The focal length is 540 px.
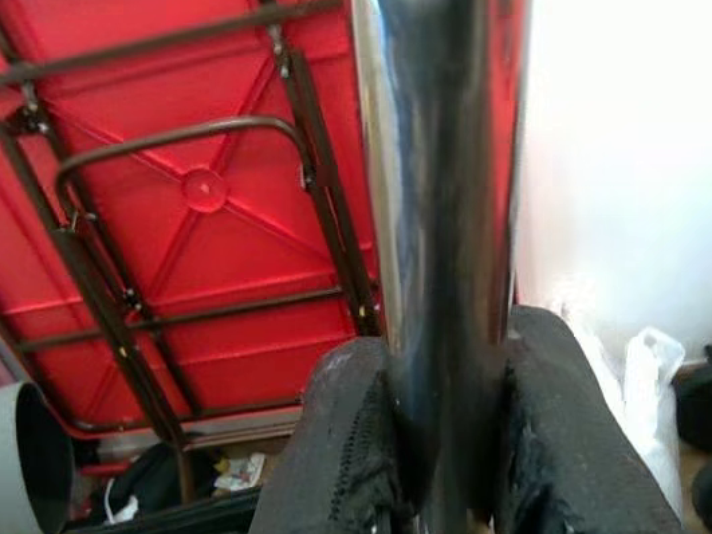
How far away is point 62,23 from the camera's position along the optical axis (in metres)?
0.706

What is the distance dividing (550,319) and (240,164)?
0.739 meters

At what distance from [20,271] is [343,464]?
99.9cm

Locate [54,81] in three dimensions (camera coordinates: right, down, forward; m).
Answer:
(-0.407, -0.251, 0.744)

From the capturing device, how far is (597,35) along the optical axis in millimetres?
729

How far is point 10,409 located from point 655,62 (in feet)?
3.700

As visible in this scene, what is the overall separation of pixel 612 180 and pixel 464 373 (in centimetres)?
87.4

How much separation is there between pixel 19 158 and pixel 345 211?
0.438m

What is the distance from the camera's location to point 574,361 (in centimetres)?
7.7

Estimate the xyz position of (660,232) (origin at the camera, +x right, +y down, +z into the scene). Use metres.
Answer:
(0.504, -0.057, 0.877)

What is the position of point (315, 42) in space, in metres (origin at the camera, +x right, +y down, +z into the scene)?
(-0.052, -0.291, 0.696)

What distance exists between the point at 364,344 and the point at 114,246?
85.4 cm

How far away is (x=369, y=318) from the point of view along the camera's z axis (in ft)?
2.727

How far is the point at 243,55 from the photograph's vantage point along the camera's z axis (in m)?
0.711

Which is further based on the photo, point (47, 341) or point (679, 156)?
point (47, 341)

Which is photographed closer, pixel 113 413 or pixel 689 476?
pixel 689 476

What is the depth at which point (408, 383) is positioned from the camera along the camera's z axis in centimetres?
7.1

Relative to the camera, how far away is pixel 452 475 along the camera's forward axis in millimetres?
76

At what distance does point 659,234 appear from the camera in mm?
878

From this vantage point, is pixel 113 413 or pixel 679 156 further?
pixel 113 413

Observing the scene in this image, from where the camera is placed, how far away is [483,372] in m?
0.069
